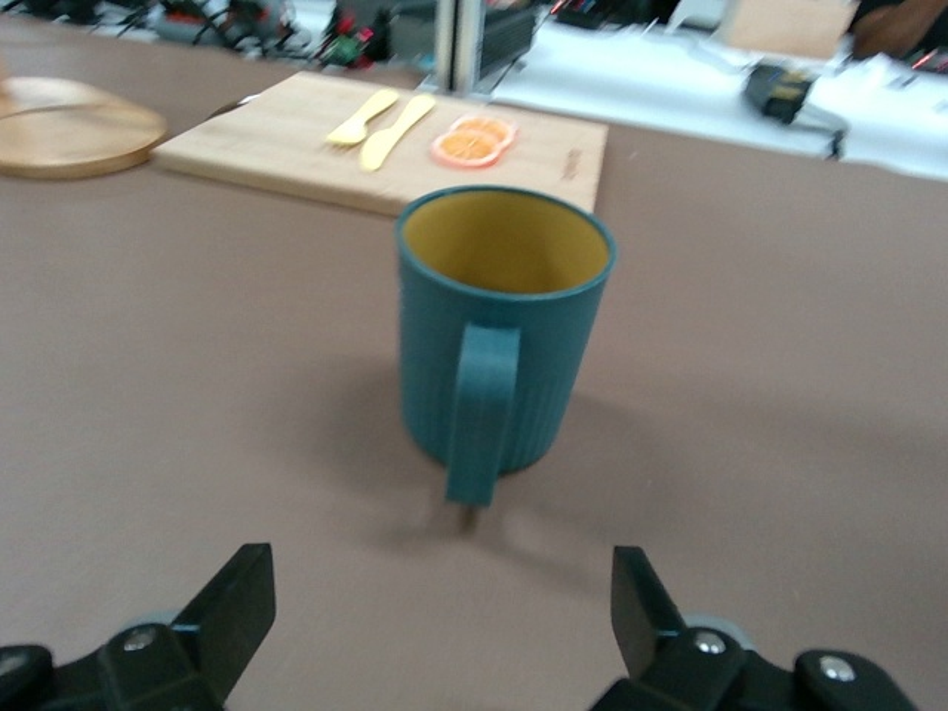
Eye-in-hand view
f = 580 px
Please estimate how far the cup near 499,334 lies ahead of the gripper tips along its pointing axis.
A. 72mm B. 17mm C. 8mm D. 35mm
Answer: D.
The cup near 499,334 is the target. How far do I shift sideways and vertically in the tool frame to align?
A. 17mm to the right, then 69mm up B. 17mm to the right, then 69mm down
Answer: A.
